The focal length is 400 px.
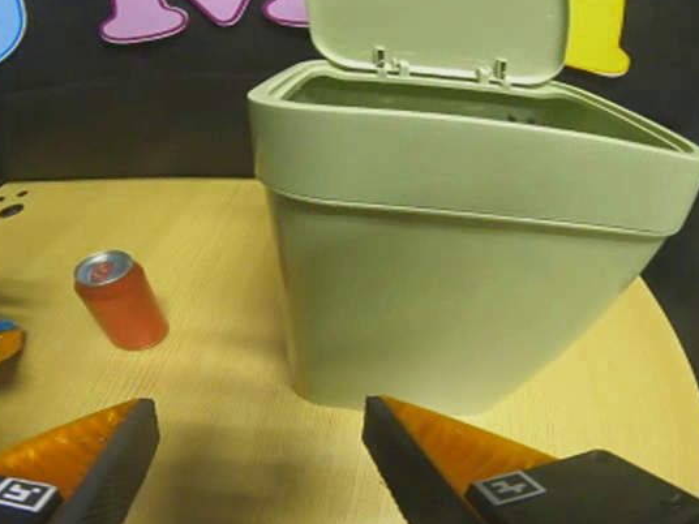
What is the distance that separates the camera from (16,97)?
0.424m

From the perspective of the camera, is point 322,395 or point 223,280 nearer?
point 322,395

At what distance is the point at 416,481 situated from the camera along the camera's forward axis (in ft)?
0.318

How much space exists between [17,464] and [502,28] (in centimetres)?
40.7

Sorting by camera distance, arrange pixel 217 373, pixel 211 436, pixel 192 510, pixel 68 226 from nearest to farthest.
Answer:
pixel 192 510, pixel 211 436, pixel 217 373, pixel 68 226

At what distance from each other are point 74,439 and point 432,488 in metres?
0.108

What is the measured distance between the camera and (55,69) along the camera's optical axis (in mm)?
399

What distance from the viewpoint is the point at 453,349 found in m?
0.237

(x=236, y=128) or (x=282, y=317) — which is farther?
(x=236, y=128)

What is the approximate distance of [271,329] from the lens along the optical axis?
14.94 inches

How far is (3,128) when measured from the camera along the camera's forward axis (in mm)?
468

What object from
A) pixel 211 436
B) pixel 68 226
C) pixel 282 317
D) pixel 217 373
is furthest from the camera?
pixel 68 226

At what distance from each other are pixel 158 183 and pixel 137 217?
0.393ft

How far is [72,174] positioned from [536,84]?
0.769 metres

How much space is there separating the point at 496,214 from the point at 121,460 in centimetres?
17.2

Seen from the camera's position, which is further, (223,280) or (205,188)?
(205,188)

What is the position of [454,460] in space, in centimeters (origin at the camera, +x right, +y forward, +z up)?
(3.5, 9.7, -6.3)

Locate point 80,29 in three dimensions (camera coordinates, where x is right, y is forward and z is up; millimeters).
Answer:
(-339, 349, 386)

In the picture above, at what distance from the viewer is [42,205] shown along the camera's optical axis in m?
0.543

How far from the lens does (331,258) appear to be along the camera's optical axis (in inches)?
7.28

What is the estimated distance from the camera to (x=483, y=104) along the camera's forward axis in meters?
0.302

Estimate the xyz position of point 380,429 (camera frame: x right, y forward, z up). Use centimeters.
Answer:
(1.4, 13.1, -6.8)

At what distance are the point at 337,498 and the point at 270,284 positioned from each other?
26.9cm
